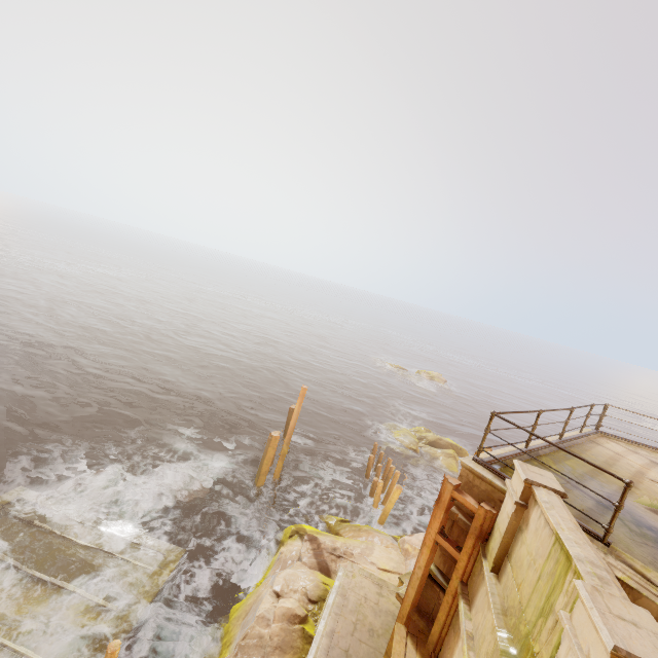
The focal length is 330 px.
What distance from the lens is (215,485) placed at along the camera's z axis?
16453 millimetres

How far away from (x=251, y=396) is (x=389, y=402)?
15923 mm

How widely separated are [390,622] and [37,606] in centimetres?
947

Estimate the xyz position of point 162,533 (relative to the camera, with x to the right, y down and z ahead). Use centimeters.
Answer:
(-650, 799, 1288)

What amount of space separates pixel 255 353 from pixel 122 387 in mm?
18541

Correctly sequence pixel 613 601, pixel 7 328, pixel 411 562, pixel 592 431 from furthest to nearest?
pixel 7 328 > pixel 411 562 > pixel 592 431 > pixel 613 601

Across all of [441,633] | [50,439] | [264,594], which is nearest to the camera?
[441,633]

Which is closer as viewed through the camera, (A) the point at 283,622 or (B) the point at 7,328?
(A) the point at 283,622

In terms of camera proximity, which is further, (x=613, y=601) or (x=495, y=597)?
(x=495, y=597)

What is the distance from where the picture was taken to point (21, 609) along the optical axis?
8.77 m

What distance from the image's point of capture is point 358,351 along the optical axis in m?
60.8

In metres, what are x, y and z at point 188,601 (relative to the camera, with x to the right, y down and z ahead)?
(-4.66, 9.06, 10.91)

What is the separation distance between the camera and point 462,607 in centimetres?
507

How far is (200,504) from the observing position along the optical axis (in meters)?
14.4

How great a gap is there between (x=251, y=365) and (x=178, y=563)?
84.1ft

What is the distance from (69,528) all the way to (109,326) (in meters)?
30.0

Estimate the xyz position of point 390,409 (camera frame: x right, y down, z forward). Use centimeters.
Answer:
(640, 845, 3444)

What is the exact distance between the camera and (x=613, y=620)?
2.51 m

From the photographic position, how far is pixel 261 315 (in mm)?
71000

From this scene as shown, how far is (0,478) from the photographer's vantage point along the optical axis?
13.6 metres

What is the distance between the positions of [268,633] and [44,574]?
7.08 metres

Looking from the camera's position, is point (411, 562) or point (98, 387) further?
point (98, 387)

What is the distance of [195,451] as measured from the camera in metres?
18.8
